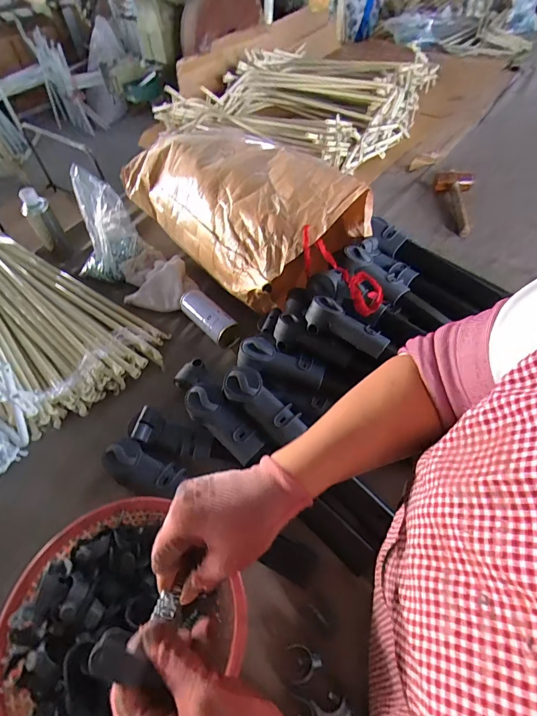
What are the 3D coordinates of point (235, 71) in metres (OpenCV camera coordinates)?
(-0.142, -1.239, 1.667)

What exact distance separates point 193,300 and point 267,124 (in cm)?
99.5

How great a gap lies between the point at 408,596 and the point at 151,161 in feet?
3.64

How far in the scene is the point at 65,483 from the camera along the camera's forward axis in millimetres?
705

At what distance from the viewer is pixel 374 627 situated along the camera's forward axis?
481 mm

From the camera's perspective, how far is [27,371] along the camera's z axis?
805 millimetres

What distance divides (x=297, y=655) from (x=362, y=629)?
0.316 ft

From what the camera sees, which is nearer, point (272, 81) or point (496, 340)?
point (496, 340)

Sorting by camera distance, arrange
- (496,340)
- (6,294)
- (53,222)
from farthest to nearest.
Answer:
(53,222) → (6,294) → (496,340)

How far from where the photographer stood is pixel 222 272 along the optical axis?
0.89m

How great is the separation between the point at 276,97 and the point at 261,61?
243 mm

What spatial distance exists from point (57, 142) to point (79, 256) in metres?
1.57

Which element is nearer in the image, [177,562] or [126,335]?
[177,562]

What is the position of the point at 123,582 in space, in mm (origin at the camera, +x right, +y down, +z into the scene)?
(-198, 306, 527)

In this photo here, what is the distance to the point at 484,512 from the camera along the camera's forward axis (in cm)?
22.3

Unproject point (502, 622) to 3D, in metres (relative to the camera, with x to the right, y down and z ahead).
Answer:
(0.122, 0.138, 0.202)

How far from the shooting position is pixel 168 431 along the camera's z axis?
2.315 ft

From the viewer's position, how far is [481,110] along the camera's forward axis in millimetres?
1668

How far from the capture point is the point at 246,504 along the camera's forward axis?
305mm

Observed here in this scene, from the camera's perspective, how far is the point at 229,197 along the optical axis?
869mm

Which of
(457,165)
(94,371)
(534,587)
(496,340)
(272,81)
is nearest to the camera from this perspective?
(534,587)

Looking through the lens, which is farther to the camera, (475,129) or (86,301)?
(475,129)

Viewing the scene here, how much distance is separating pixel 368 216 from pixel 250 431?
54.1cm
